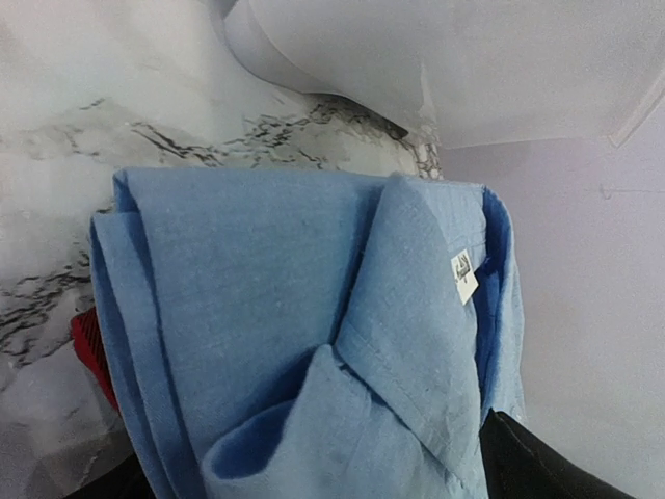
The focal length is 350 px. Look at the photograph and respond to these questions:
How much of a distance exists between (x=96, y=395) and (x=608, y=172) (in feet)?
1.406

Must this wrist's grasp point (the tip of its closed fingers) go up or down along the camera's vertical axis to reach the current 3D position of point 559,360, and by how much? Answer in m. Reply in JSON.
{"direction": "down", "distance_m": 0.073}

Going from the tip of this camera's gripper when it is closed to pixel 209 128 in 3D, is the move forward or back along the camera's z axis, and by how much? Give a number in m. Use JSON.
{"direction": "forward", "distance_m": 0.022}

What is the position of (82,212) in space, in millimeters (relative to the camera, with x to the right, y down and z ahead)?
(-69, -12, 77)

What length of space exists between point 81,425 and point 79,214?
0.186ft

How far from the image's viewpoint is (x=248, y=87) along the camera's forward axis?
13.1 cm

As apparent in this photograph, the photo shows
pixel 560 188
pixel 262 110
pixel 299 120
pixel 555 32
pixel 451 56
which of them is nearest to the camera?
pixel 555 32

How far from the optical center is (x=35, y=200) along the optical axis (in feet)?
0.214

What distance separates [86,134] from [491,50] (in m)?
0.135

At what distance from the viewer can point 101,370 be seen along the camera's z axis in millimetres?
71

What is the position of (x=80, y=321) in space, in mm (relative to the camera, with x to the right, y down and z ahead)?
(-65, 16, 70)

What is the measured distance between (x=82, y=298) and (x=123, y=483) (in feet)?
0.157

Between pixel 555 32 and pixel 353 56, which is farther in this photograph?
pixel 353 56

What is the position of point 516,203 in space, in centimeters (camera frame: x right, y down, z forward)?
(19.2, -5.7, 34.2)

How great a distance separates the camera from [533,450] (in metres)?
0.065

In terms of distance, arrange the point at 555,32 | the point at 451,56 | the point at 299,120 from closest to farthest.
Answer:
the point at 555,32 < the point at 451,56 < the point at 299,120

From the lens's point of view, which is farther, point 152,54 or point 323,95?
point 323,95

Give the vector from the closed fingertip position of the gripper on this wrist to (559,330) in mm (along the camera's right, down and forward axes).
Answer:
(257, 33, 257)

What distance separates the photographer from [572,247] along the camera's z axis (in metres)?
0.326

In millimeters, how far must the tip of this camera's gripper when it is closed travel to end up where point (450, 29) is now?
133

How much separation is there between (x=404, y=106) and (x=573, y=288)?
0.302m

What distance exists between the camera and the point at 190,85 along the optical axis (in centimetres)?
10.8

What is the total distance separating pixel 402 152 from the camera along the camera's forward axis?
10.13 inches

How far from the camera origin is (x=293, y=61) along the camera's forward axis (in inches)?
4.95

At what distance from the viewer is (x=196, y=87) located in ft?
0.361

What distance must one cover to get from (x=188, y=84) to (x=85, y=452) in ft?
0.399

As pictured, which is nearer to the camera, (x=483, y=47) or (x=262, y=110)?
(x=483, y=47)
